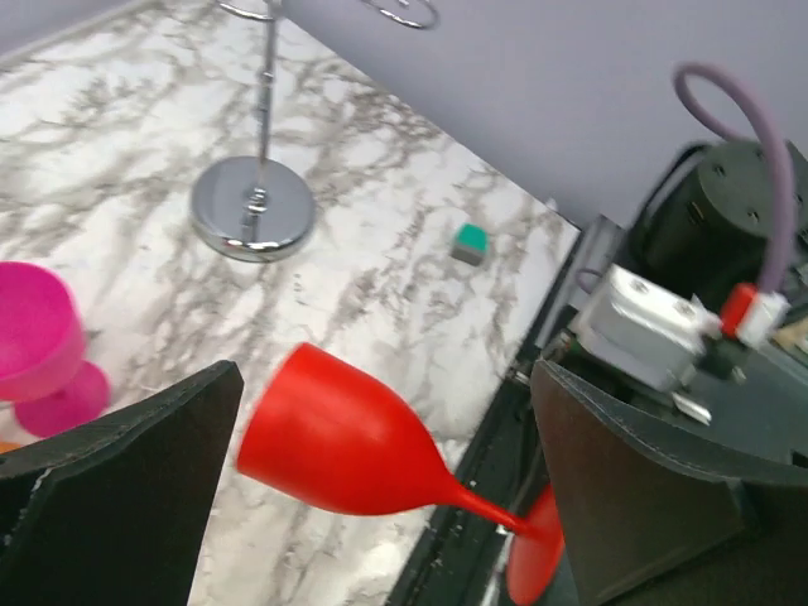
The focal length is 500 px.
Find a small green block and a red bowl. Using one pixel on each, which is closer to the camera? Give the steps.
Small green block: at (470, 243), depth ≈ 67.1 cm
Red bowl: at (335, 434), depth ≈ 24.9 cm
Compare the depths: 24.9 < 67.1
Closer: red bowl
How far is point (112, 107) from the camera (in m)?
0.61
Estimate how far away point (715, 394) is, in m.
0.72
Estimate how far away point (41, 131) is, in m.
0.56
